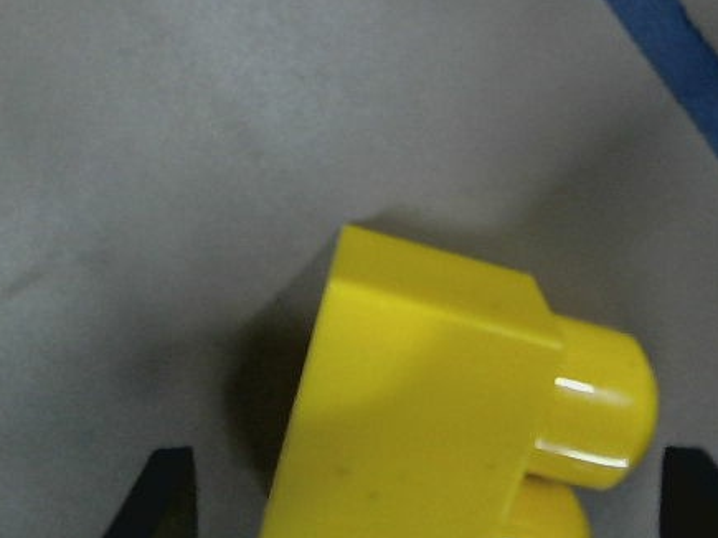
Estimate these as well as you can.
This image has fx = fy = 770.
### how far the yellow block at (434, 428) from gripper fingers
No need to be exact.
Roughly 0.05 m.

